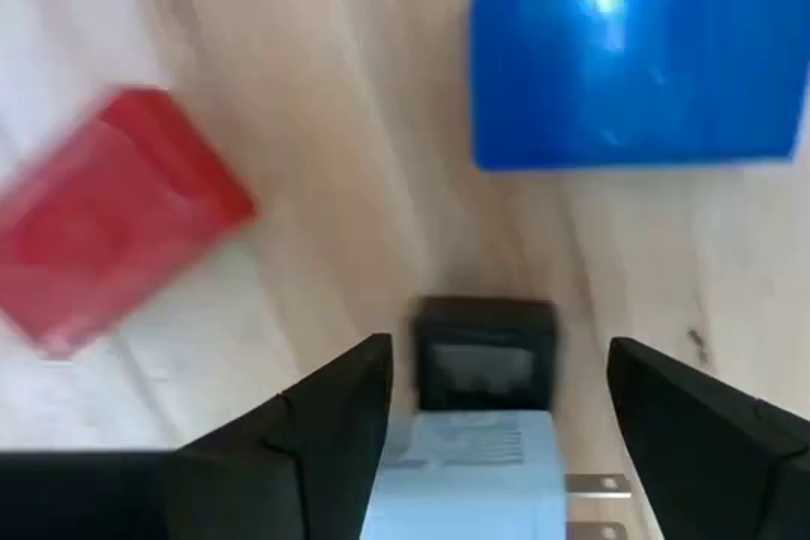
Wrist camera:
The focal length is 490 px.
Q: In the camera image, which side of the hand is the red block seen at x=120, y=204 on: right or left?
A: left
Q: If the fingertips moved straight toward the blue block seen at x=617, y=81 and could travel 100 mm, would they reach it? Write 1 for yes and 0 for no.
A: 1
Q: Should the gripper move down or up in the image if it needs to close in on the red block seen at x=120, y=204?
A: up
